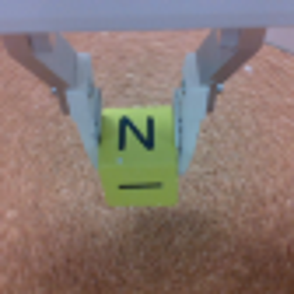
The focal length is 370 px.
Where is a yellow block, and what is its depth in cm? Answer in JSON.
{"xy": [138, 159], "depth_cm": 16.3}
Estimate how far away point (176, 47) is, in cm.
33.4
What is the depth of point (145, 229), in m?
0.24
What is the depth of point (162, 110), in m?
0.18
